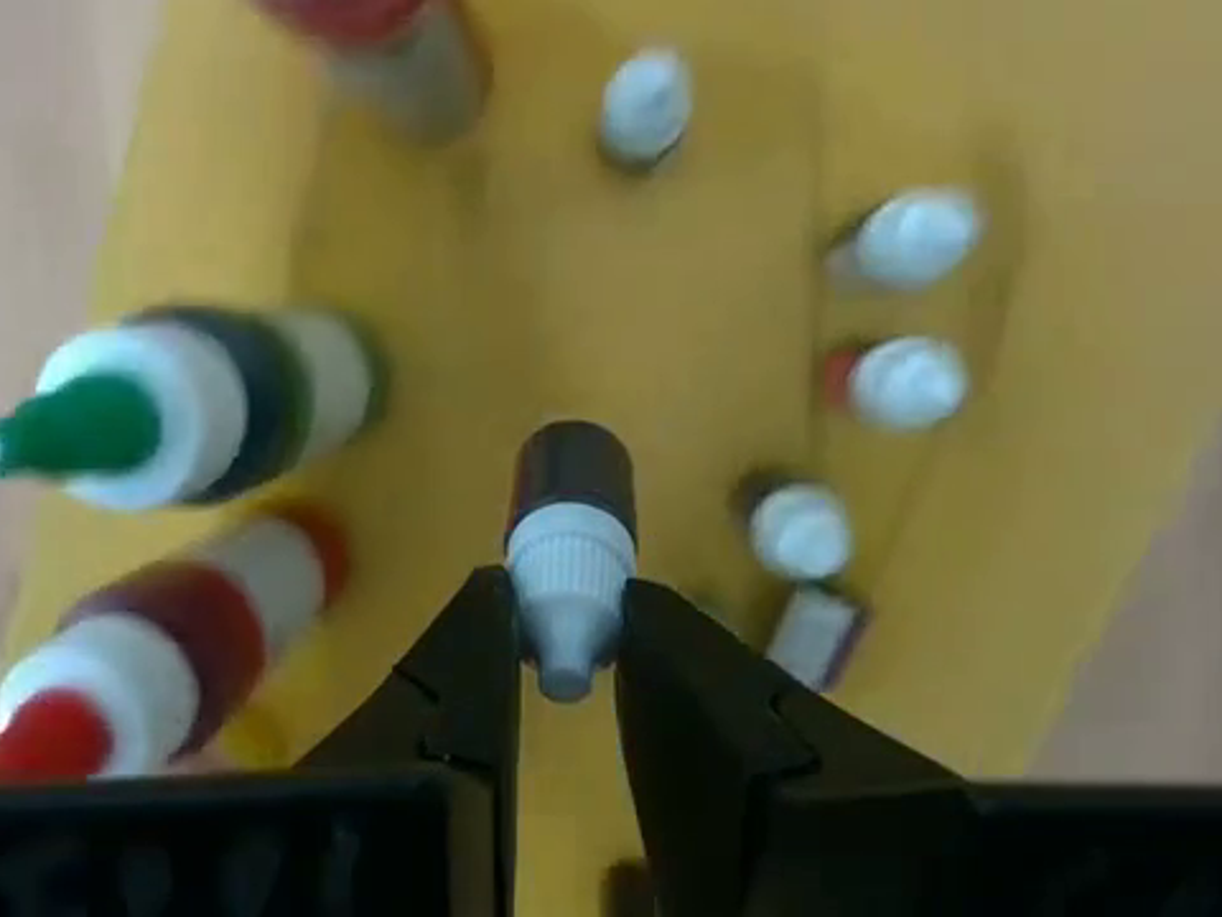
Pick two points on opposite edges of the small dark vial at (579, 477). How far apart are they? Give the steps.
Real size: about 1.7 cm
Endpoints: (515, 480), (632, 476)
Size in the image = sqrt((632 - 515)^2 + (480 - 476)^2) = 117 px
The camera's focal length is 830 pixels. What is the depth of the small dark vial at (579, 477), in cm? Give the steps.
Distance from the camera = focal length * real size / size in the image = 830 * 1.7 / 117 = 12.1 cm
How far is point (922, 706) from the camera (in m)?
0.21
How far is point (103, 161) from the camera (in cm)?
21.1
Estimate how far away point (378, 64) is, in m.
0.14
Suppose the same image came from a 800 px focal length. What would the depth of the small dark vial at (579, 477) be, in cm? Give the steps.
Distance from the camera = focal length * real size / size in the image = 800 * 1.7 / 117 = 11.6 cm
